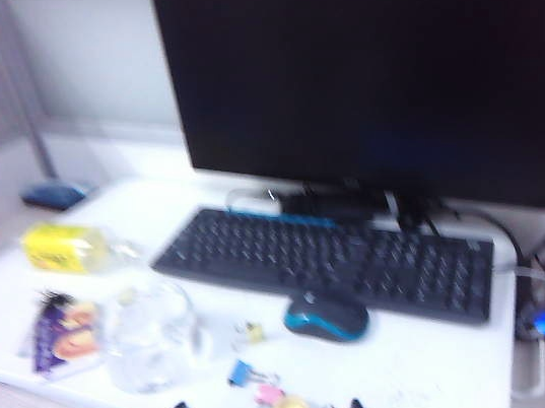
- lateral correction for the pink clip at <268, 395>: left
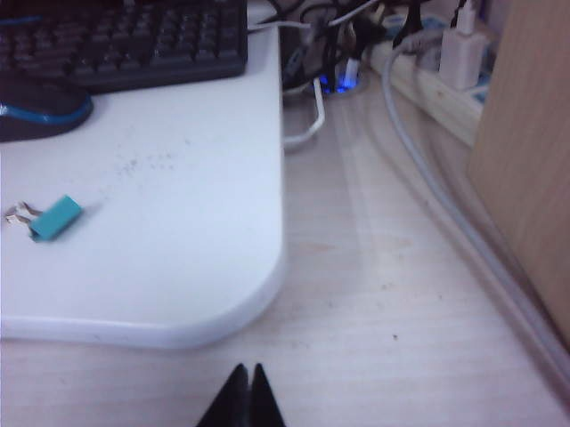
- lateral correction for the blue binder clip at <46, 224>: left
